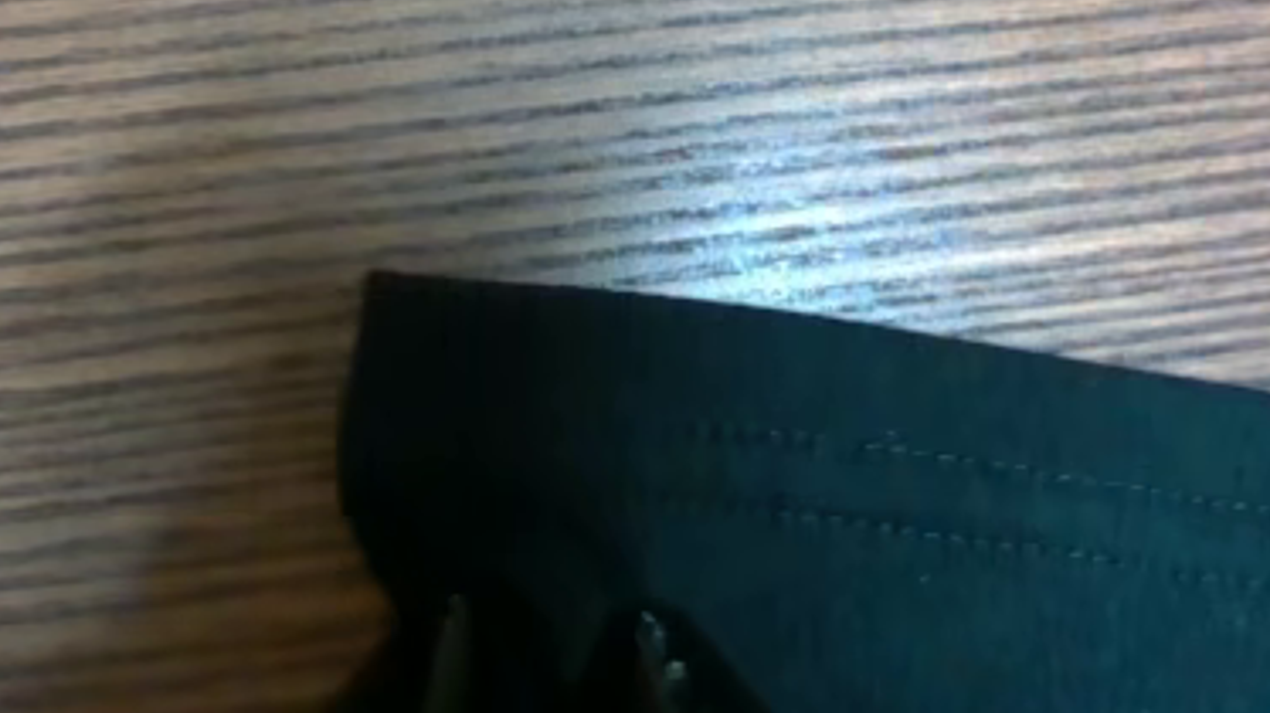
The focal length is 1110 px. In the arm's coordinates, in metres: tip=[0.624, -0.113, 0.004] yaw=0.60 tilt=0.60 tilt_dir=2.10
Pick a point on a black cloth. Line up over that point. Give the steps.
Black cloth: at (1139, 619)
Spot straight below the gripper: (545, 647)
Offset right in the picture ≈ 0.055 m
Offset up in the picture ≈ 0.002 m
Picture right, in the arm's axes = (cos(yaw), sin(yaw)) = (cos(0.60), sin(0.60)) = (0.825, 0.565)
Picture up, in the arm's axes = (-sin(yaw), cos(yaw)) = (-0.565, 0.825)
Move = offset right × picture right + offset up × picture up = 0.055 × (0.825, 0.565) + 0.002 × (-0.565, 0.825) = (0.044, 0.033) m
Goal = tip + move = (0.624, -0.113) + (0.044, 0.033) = (0.668, -0.080) m
Distance to move = √(0.044² + 0.033²) = 0.055 m
Lined up already (within 0.02 m)? 0.055 ≥ 0.02, so no
